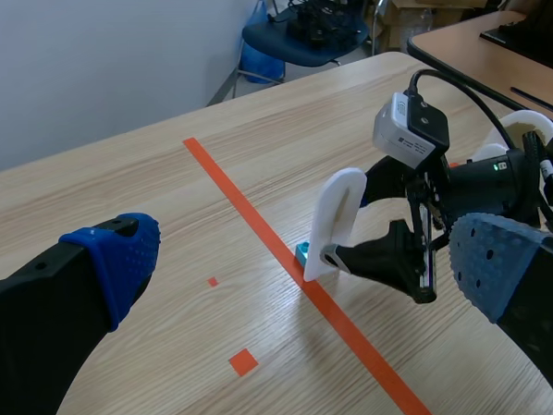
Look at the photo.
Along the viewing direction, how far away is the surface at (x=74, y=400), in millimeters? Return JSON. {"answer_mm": 301}
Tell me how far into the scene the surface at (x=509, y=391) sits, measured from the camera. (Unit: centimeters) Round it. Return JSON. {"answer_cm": 33}
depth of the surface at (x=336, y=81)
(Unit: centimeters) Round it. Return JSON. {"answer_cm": 69}
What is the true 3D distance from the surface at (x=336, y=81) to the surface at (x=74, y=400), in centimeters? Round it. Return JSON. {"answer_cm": 63}
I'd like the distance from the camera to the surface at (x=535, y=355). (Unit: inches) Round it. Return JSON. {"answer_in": 3}
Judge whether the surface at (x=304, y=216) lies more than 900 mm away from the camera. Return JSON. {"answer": false}
